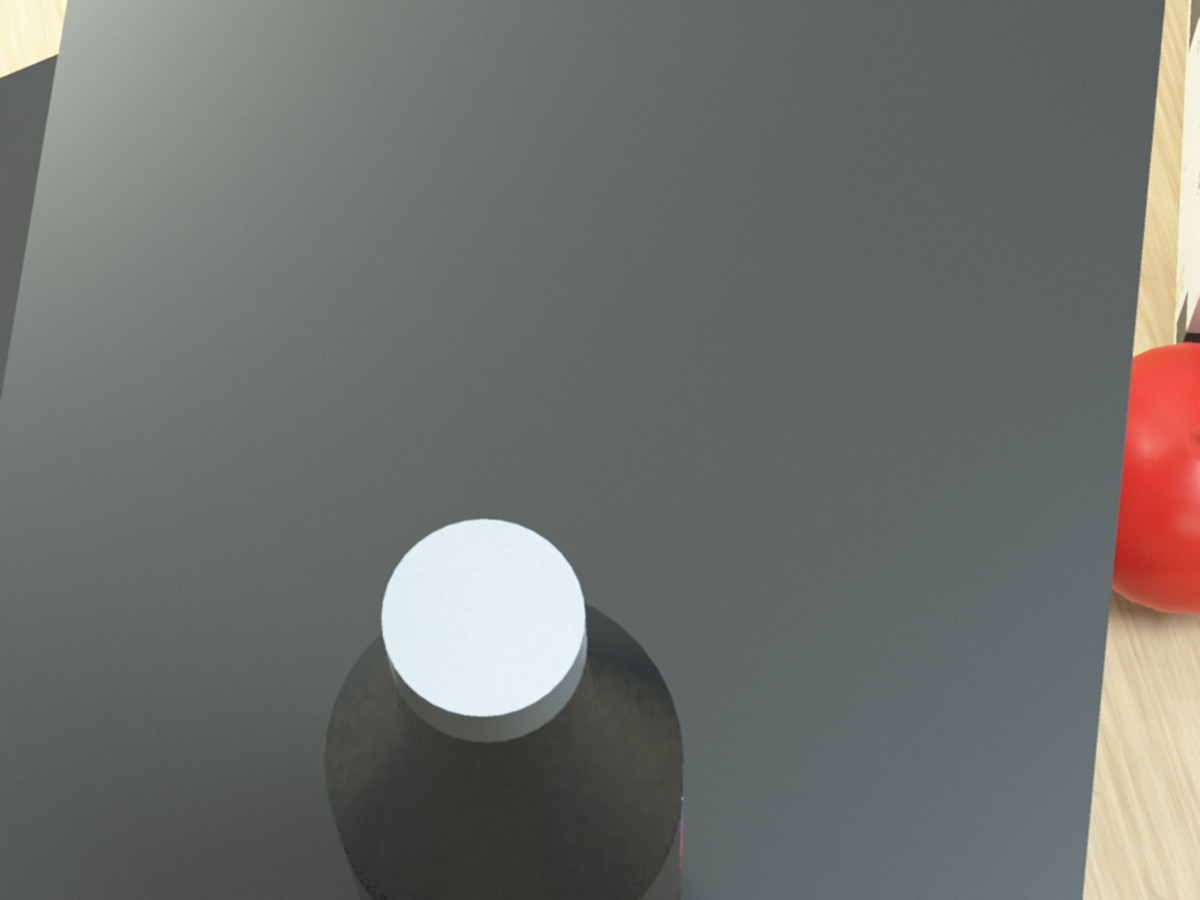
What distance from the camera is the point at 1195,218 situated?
1355 millimetres

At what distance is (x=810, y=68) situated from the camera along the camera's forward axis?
3.114 feet

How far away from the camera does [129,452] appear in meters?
0.93

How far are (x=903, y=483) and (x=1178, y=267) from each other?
494mm

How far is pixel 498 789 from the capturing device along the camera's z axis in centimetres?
71.8

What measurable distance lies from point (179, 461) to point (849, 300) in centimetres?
14.0

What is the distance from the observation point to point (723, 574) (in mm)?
918

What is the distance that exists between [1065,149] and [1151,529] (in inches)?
15.18

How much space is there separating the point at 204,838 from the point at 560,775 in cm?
19.5

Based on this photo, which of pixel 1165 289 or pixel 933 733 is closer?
pixel 933 733

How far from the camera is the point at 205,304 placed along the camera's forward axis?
0.94 meters

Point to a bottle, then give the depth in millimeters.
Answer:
(503,736), 687 millimeters

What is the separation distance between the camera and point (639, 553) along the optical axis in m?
0.92

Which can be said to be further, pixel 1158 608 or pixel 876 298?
pixel 1158 608

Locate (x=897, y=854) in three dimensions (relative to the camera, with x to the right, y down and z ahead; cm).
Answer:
(5.8, 7.9, 90.1)

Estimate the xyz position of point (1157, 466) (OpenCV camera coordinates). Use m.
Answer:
(0.159, 0.005, 1.312)

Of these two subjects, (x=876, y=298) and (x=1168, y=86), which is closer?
(x=876, y=298)

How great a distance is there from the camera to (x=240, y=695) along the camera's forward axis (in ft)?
2.99
